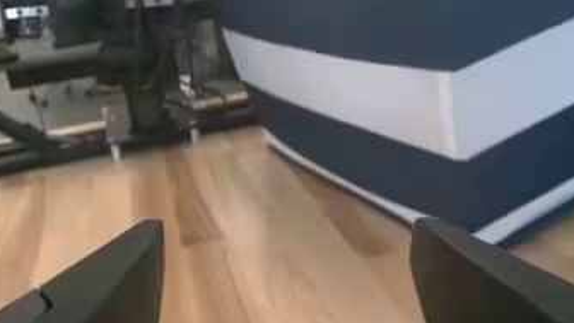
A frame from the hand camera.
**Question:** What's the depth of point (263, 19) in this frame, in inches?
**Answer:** 19.2 in.

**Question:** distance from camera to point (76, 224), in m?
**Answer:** 0.548 m.

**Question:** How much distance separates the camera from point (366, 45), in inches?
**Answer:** 15.3 in.

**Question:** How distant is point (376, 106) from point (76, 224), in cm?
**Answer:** 32.4 cm.

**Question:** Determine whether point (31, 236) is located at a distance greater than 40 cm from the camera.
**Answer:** Yes.

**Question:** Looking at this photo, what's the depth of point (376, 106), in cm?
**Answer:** 42.2 cm.

